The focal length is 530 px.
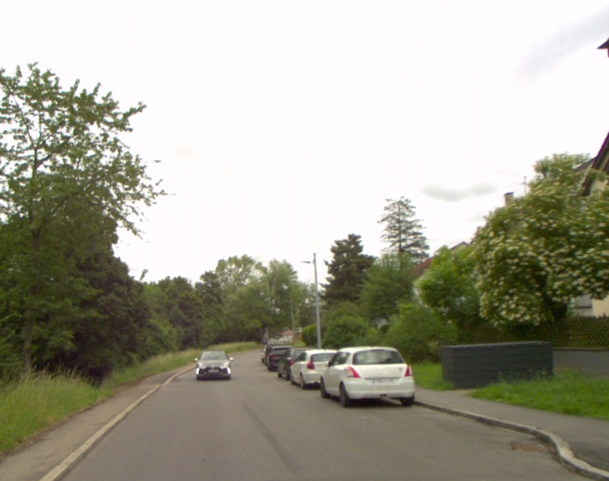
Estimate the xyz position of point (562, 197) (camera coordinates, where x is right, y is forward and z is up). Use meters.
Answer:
(7.80, 19.83, 1.10)

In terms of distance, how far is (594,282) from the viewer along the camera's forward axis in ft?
62.0

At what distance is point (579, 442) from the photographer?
27.2 feet

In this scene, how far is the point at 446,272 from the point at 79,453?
845 inches

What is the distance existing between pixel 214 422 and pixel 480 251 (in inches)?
517

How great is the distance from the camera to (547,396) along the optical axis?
1262 cm

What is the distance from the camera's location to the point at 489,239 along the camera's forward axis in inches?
799

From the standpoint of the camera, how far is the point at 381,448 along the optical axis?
26.8 feet

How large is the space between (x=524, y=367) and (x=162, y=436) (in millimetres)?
11500

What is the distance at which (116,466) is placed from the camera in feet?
22.1

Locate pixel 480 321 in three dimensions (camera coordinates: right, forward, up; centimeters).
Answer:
(718, 2470, -363)

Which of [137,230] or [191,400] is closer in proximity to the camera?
[191,400]

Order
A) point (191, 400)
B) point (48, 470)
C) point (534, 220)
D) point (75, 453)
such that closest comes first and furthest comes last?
point (48, 470) → point (75, 453) → point (191, 400) → point (534, 220)

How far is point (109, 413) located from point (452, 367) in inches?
396

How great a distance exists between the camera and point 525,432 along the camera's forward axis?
939 centimetres

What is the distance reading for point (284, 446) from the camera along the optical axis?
8158 millimetres

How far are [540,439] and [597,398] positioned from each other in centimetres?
313

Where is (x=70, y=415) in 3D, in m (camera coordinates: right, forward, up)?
(-5.67, 11.52, -4.13)

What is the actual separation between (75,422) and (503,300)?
48.8 feet

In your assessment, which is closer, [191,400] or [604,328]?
[191,400]

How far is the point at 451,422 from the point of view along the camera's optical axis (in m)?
10.9

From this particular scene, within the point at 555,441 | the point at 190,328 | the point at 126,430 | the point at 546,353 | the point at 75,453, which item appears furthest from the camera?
the point at 190,328

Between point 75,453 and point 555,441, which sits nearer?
point 75,453
